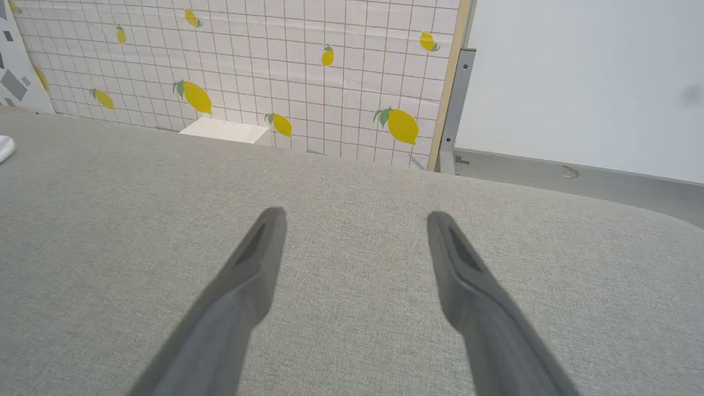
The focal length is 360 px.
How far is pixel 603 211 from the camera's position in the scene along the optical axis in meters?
0.41

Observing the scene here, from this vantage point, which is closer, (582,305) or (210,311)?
(210,311)

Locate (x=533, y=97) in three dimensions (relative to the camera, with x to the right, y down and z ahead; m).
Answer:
(0.502, -0.278, 0.991)

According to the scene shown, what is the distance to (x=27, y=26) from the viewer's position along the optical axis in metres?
0.99

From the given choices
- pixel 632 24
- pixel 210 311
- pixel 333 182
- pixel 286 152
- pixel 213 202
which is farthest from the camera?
pixel 632 24

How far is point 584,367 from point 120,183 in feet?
1.47

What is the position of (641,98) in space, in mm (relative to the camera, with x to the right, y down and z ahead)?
(759, -259, 929)

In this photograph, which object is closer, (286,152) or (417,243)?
(417,243)

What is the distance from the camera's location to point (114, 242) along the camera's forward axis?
0.31m

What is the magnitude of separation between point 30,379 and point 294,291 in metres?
0.17

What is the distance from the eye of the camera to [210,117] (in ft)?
3.41

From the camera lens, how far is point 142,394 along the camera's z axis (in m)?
0.06

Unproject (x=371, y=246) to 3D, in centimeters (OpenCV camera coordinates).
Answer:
(1.8, 4.3, 32.1)

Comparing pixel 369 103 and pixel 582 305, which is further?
pixel 369 103

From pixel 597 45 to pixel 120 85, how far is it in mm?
1317

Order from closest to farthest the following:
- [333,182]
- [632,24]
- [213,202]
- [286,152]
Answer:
[213,202] < [333,182] < [286,152] < [632,24]

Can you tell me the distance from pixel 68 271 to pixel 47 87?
1.19 meters

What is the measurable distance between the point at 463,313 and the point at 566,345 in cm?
23.3

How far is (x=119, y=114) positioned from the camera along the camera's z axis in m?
1.10

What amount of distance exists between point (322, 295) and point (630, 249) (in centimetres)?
30.8

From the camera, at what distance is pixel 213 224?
1.088ft

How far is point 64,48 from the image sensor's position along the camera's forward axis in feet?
3.30

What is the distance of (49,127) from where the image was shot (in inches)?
19.65
